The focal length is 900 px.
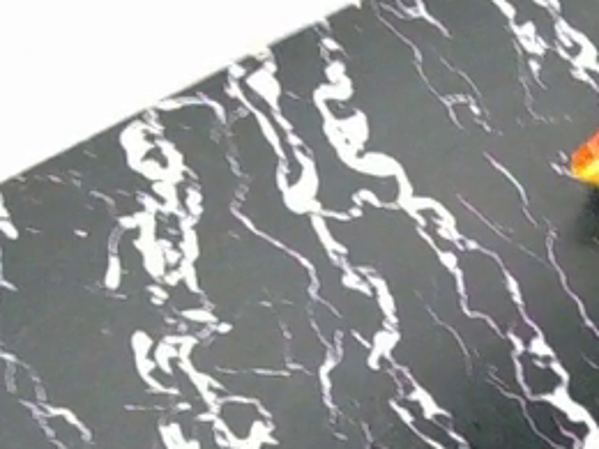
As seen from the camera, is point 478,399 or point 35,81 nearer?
point 478,399

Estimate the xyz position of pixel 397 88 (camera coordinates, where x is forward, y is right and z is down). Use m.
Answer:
(0.534, 0.058, -0.078)

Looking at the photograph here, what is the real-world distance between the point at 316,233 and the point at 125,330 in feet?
0.377

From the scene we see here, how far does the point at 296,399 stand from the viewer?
46.7 centimetres

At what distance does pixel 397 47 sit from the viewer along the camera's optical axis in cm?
54.6

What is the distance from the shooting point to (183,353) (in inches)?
19.35

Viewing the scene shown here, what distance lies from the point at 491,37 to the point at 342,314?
0.189 metres

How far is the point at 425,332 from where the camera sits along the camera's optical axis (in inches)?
18.39

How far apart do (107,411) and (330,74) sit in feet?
0.748

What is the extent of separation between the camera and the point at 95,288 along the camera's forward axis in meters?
0.519

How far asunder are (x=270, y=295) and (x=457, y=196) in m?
0.115

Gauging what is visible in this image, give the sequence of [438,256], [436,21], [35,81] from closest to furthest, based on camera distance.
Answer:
[438,256], [35,81], [436,21]

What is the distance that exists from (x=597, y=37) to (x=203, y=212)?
248mm

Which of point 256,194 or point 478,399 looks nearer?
point 478,399

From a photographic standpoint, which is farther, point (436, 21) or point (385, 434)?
point (436, 21)

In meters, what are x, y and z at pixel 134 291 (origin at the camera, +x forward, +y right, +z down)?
(0.514, -0.088, 0.038)

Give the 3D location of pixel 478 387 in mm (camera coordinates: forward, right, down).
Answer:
(448, 90, 83)

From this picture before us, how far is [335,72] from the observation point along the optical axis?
54.8 centimetres

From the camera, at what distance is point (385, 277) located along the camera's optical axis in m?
0.485

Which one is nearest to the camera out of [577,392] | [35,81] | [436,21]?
[577,392]

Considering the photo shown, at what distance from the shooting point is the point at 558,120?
0.503 meters

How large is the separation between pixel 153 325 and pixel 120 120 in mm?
131

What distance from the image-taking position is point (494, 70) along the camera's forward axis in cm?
52.6
